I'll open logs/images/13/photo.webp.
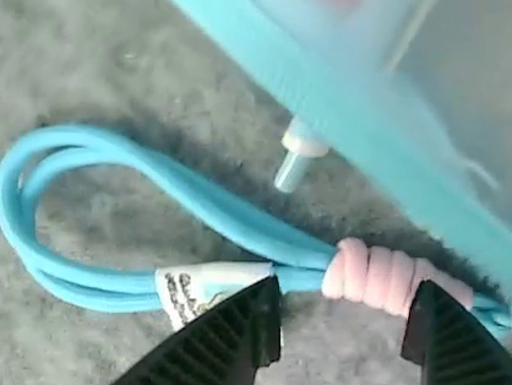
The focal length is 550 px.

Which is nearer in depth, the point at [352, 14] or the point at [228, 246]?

the point at [352, 14]

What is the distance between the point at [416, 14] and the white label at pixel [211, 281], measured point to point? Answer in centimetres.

about 8.4 cm

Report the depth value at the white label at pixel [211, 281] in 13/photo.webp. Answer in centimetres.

about 14.8 cm

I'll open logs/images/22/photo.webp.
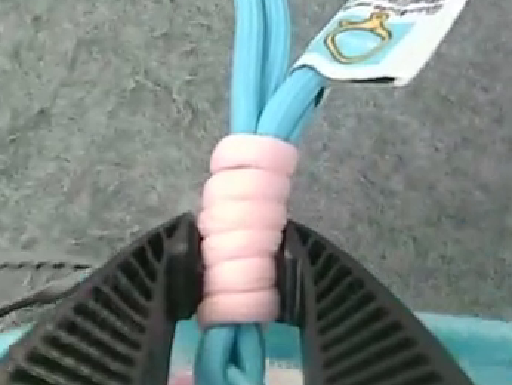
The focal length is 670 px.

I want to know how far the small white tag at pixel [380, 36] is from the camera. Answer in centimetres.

about 13.6 cm

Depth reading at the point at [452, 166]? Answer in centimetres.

about 36.4 cm

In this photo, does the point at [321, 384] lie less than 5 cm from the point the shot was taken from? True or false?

false

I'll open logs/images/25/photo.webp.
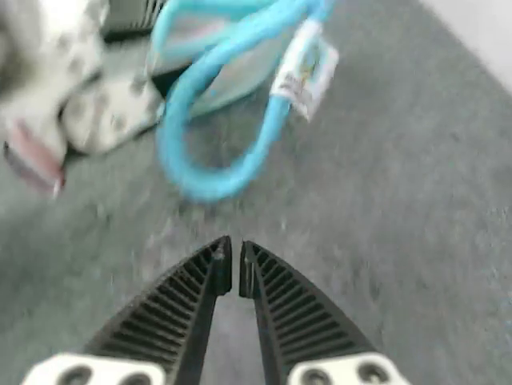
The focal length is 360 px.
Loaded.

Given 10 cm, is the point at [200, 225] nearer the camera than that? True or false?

false

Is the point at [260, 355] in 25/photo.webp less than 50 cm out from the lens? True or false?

true

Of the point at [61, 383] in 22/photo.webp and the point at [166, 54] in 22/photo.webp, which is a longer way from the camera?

the point at [166, 54] in 22/photo.webp

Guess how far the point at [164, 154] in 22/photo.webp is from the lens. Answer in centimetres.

about 34.4 cm

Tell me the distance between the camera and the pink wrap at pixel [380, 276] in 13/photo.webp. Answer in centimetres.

about 13.5 cm

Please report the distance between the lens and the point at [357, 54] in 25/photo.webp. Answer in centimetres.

about 40.3 cm

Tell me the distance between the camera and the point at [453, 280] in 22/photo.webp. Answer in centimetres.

about 35.1 cm

